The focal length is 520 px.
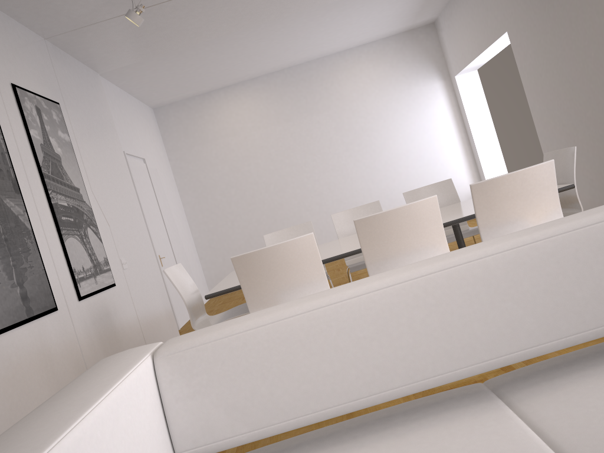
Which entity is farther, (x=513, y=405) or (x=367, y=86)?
(x=367, y=86)

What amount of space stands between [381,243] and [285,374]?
177 centimetres

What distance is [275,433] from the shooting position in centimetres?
118

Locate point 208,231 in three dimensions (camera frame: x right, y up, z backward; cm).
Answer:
(-166, -28, -929)

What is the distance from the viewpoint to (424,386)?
117 centimetres

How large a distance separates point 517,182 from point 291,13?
4285 millimetres

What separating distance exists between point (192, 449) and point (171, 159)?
27.8ft

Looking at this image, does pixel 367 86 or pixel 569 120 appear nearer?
pixel 569 120

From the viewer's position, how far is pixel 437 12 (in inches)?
341

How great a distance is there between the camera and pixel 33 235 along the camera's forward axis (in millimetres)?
3698

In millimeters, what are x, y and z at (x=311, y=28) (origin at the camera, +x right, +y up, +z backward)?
(132, 2697, -7522)

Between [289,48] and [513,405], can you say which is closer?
[513,405]

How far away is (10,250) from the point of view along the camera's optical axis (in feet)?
11.1

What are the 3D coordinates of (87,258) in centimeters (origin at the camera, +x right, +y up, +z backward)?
(-182, -36, -443)

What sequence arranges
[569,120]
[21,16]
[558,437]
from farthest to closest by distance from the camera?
[569,120] → [21,16] → [558,437]

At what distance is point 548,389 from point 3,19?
475 centimetres

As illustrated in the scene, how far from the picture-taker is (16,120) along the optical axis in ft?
13.1

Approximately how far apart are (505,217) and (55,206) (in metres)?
3.33

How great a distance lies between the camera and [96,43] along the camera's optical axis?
5.43 meters

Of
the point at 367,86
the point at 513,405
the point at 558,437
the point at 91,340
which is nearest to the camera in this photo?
the point at 558,437

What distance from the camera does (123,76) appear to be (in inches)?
282

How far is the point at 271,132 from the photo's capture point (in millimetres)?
9243

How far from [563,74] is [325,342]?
5.60 metres
